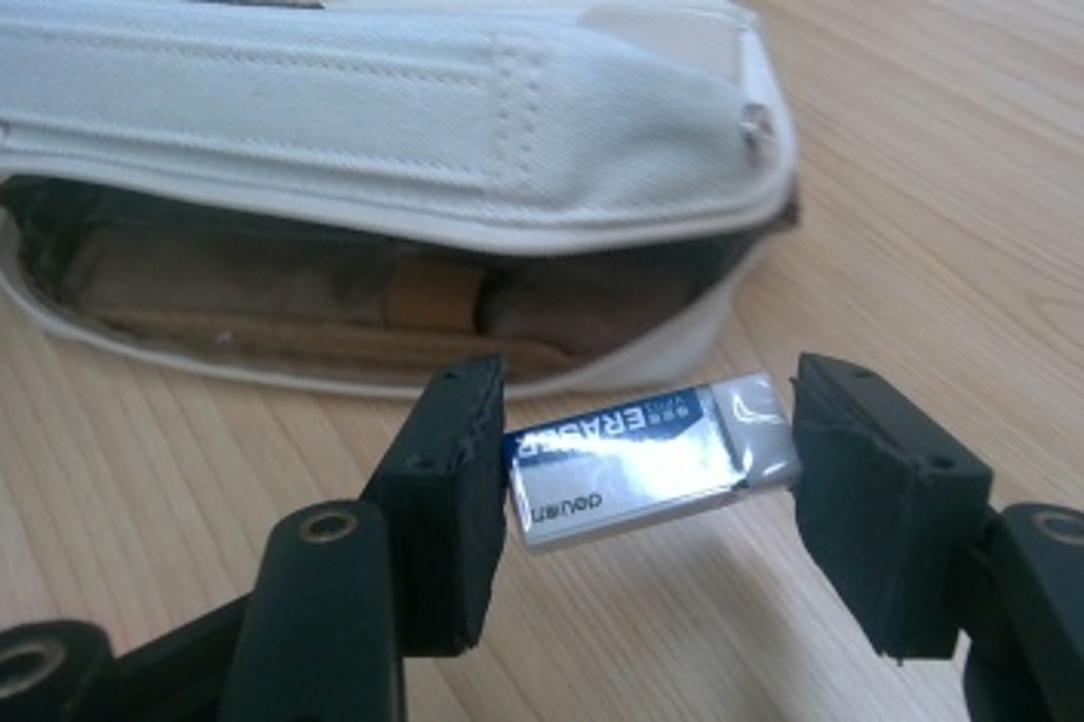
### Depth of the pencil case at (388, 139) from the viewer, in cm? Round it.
12 cm

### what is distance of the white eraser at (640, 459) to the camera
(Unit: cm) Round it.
9 cm

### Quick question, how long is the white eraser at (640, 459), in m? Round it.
0.04 m

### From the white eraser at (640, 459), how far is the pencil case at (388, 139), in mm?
77 mm

